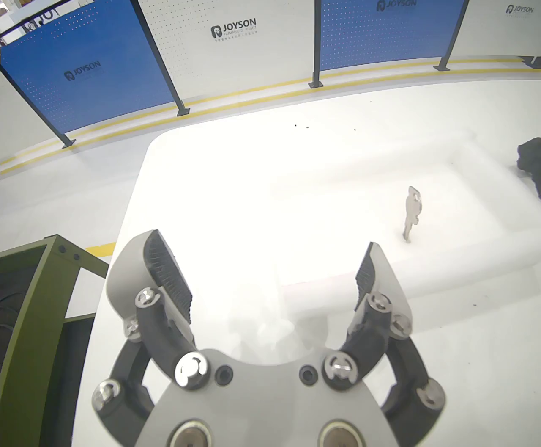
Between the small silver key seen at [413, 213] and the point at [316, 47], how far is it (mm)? 2460 millimeters
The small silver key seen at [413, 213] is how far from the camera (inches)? 7.4 inches
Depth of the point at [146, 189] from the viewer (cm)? 29.1 centimeters
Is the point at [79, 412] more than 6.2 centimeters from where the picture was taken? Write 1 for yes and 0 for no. 1
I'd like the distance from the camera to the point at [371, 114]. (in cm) 33.5 centimeters
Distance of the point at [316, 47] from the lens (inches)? 73.2 inches
